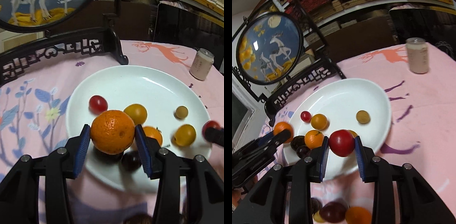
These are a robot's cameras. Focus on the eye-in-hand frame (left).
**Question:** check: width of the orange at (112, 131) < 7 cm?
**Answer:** yes

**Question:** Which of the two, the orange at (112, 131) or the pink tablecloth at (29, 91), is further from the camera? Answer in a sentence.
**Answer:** When the orange at (112, 131) and the pink tablecloth at (29, 91) are compared by camera distance, the farther is the pink tablecloth.

